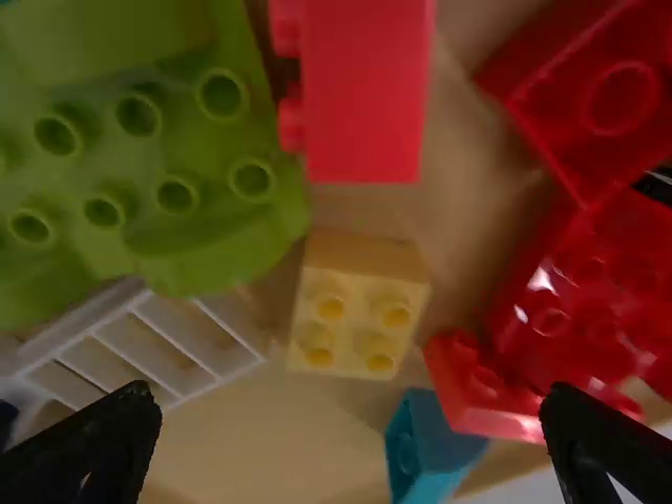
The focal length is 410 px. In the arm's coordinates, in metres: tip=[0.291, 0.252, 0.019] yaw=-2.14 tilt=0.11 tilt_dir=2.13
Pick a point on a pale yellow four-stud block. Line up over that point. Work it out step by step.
Pale yellow four-stud block: pixel (359, 303)
Where the gripper would land: (349, 349)
Offset right in the picture ≈ 0.002 m
Offset up in the picture ≈ 0.014 m
Picture right, in the arm's axes = (cos(yaw), sin(yaw)) = (cos(-2.14), sin(-2.14)) = (-0.539, -0.842)
Picture up, in the arm's axes = (-sin(yaw), cos(yaw)) = (0.842, -0.539)
Move = offset right · picture right + offset up · picture up = 0.002 · (-0.539, -0.842) + 0.014 · (0.842, -0.539) = (0.011, -0.009) m
Target = tip + move = (0.291, 0.252) + (0.011, -0.009) = (0.302, 0.243) m
Length of the move = √(0.011² + (-0.009)²) = 0.014 m
Lined up to begin with (within 0.02 m)? 0.014 < 0.02, so yes
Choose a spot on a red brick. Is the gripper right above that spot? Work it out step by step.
Red brick: pixel (363, 95)
Where the gripper would land: (349, 349)
Offset right in the picture ≈ 0.003 m
Offset up in the picture ≈ 0.066 m
Picture right, in the arm's axes = (cos(yaw), sin(yaw)) = (cos(-2.14), sin(-2.14)) = (-0.539, -0.842)
Picture up, in the arm's axes = (-sin(yaw), cos(yaw)) = (0.842, -0.539)
Move = offset right · picture right + offset up · picture up = 0.003 · (-0.539, -0.842) + 0.066 · (0.842, -0.539) = (0.054, -0.038) m
Target = tip + move = (0.291, 0.252) + (0.054, -0.038) = (0.345, 0.214) m
Length of the move = √(0.054² + (-0.038)²) = 0.066 m
Lined up (within 0.02 m)? 0.066 ≥ 0.02, so no
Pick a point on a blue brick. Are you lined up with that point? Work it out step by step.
Blue brick: pixel (424, 458)
Where the gripper would land: (349, 349)
Offset right in the picture ≈ 0.024 m
Offset up in the picture ≈ -0.048 m
Picture right, in the arm's axes = (cos(yaw), sin(yaw)) = (cos(-2.14), sin(-2.14)) = (-0.539, -0.842)
Picture up, in the arm's axes = (-sin(yaw), cos(yaw)) = (0.842, -0.539)
Move = offset right · picture right + offset up · picture up = 0.024 · (-0.539, -0.842) + (-0.048) · (0.842, -0.539) = (-0.053, 0.006) m
Target = tip + move = (0.291, 0.252) + (-0.053, 0.006) = (0.238, 0.258) m
Length of the move = √((-0.053)² + 0.006²) = 0.053 m
Lined up (within 0.02 m)? 0.053 ≥ 0.02, so no
